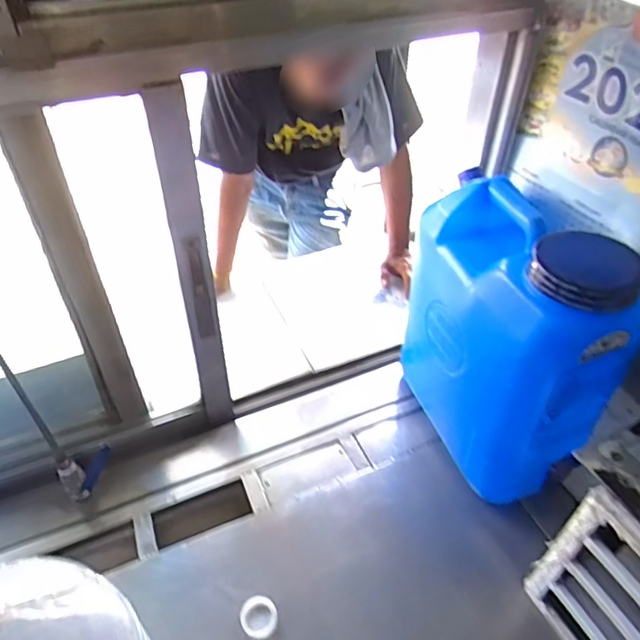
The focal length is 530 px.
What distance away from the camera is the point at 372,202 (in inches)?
58.63

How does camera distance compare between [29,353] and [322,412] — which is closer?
[322,412]

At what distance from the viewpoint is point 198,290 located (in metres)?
0.761

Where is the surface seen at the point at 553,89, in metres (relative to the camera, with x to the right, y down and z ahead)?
(0.320, -0.317, 0.715)

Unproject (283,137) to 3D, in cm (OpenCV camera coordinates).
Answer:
(-7.8, -38.5, 110.0)

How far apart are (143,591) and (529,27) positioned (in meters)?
0.943

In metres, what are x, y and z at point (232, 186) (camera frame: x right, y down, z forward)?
(-0.182, -0.278, 1.092)

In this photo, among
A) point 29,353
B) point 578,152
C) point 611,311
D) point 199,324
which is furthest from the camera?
point 29,353

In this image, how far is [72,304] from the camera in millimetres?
733

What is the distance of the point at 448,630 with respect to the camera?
72.1 cm

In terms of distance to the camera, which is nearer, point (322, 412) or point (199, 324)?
point (199, 324)

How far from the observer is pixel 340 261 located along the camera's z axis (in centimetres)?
157.3

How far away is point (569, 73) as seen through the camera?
68.1 cm

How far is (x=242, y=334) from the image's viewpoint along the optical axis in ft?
3.751

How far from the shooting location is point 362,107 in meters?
0.985

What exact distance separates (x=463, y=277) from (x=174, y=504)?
57.0 cm

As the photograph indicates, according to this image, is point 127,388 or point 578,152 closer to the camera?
point 578,152

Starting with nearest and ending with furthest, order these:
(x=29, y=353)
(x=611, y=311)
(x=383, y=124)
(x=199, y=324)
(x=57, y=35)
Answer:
(x=57, y=35)
(x=611, y=311)
(x=199, y=324)
(x=383, y=124)
(x=29, y=353)

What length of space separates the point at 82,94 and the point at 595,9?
593 mm

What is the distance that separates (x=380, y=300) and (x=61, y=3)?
92.0 centimetres

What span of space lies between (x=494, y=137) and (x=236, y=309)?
2.145ft

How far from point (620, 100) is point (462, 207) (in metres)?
0.227

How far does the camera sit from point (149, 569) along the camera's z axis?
0.787 meters
